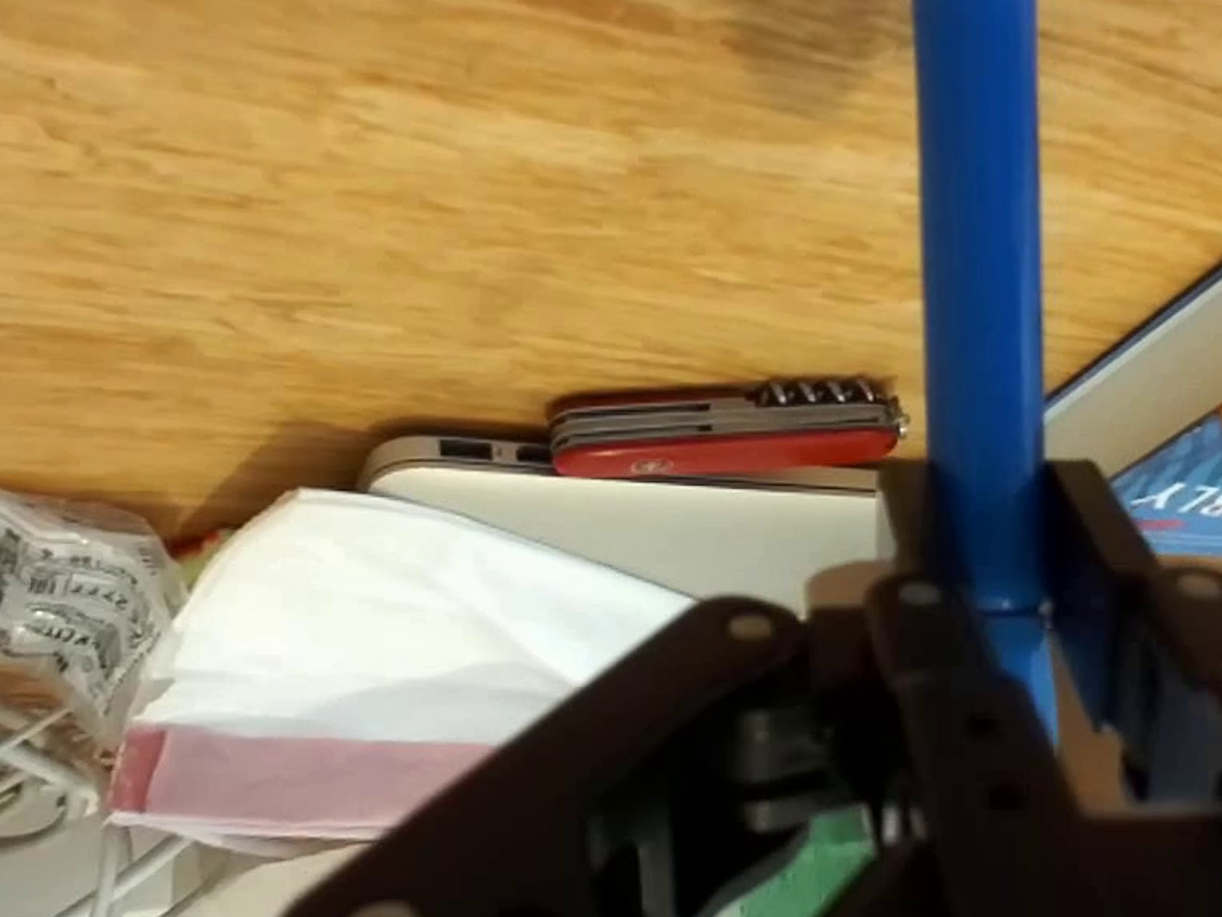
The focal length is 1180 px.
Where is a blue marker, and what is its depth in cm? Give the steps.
Pixel: (980, 222)
Opposite edges: (923, 290), (1040, 287)
Span in pixels = √((1040 − 923)² + (290 − 287)²) = 117 px
Actual span ≈ 1.6 cm
Depth = focal length × actual span / span in pixels = 1180 × 1.6 / 117 = 16.1 cm
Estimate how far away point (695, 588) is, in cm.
36.0
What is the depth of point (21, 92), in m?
0.182
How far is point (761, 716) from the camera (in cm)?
11.4
